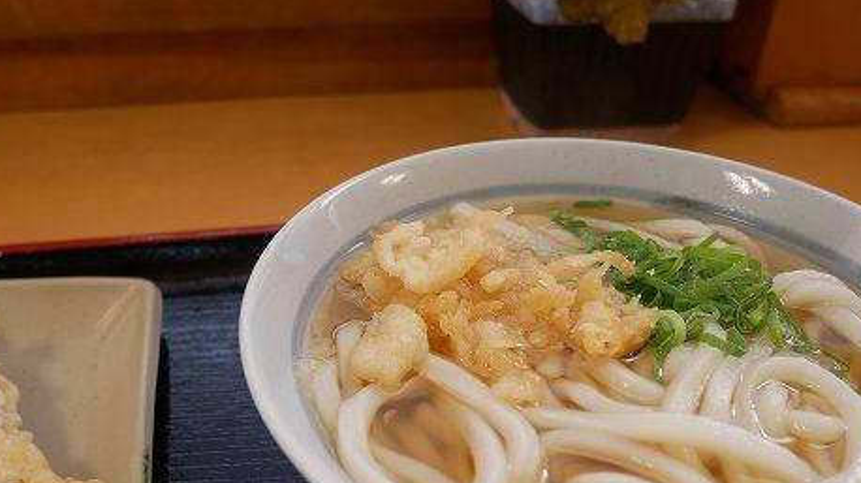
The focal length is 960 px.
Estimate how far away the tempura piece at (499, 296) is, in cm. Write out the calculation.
Endpoints: (353, 352), (657, 318)
Physical size: about 9.1 cm
Apparent size = sqrt((657 - 353)^2 + (352 - 318)^2) = 306 px
Depth = focal length * physical size / apparent size = 960 * 9.1 / 306 = 28.5 cm
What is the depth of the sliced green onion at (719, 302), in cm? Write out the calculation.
Endpoints: (589, 236), (822, 353)
Physical size: about 8.0 cm
Apparent size = sqrt((822 - 589)^2 + (353 - 236)^2) = 261 px
Depth = focal length * physical size / apparent size = 960 * 8.0 / 261 = 29.4 cm
